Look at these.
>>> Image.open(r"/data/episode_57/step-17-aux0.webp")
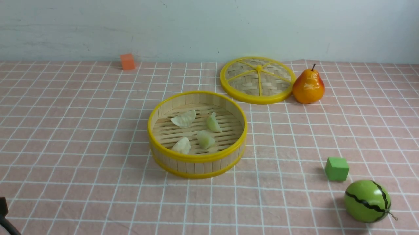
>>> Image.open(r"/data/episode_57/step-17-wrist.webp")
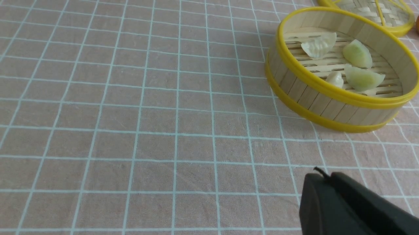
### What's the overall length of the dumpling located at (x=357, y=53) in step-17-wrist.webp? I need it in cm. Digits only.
5.2

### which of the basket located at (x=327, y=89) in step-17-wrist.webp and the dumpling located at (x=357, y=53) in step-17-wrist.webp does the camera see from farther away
dumpling

